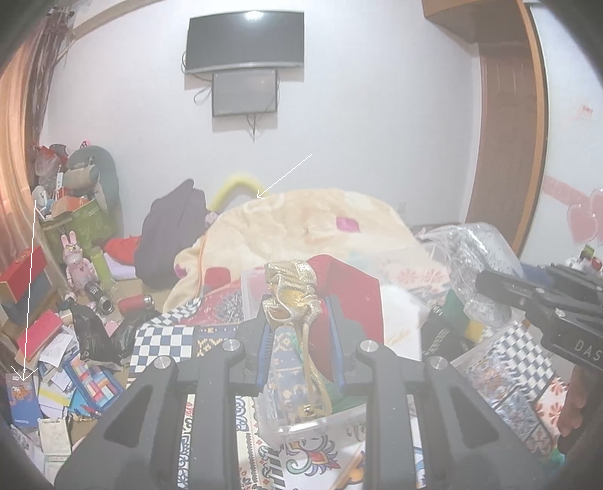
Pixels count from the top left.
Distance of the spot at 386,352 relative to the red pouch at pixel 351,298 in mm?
59 mm
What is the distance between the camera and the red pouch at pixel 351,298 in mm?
130 mm
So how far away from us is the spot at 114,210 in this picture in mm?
1247 mm
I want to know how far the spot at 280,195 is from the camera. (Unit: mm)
823 mm
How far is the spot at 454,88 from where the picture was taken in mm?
1376 mm
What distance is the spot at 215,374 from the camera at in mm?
61 mm
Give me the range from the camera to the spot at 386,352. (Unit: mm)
71 mm
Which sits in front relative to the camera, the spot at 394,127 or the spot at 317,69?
the spot at 317,69
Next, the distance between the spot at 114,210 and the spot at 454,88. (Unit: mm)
2943 mm
